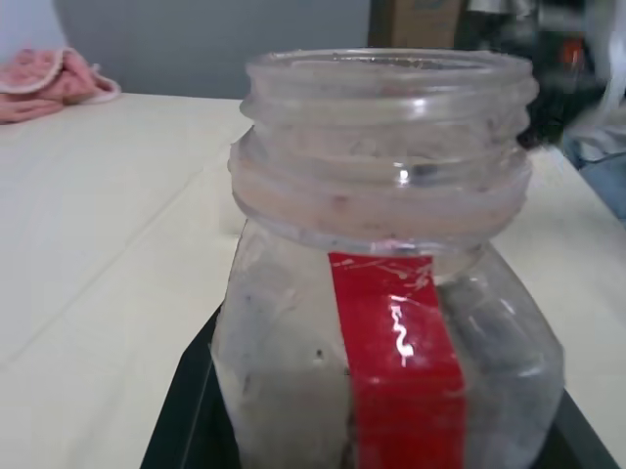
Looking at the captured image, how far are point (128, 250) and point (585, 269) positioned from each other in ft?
1.090

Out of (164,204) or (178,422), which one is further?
(164,204)

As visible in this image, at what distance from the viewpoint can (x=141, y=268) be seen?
0.890ft

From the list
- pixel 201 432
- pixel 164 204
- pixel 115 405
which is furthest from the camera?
pixel 164 204

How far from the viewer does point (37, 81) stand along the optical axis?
0.553m

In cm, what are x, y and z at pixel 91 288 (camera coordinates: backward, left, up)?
(-25.3, 14.7, -3.6)

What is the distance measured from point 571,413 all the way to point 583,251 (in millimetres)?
275

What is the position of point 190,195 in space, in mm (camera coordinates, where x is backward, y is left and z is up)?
(-354, 113, 36)

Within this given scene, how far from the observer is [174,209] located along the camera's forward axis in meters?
0.335

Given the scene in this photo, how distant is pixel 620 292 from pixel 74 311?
0.352 meters

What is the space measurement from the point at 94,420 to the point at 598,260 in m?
0.336

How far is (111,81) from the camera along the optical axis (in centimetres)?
64.8

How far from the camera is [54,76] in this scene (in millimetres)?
569

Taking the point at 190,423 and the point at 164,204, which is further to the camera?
the point at 164,204

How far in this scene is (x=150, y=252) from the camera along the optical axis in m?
0.286

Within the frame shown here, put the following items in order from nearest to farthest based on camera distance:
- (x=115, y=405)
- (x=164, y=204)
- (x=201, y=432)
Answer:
(x=201, y=432) → (x=115, y=405) → (x=164, y=204)

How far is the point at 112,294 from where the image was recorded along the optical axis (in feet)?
0.816

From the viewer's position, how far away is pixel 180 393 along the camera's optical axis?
0.063 meters

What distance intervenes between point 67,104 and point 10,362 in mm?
517

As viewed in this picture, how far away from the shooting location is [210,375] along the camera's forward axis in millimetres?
64

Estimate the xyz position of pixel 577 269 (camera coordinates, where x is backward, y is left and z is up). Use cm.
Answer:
(-26.9, -18.6, -2.4)
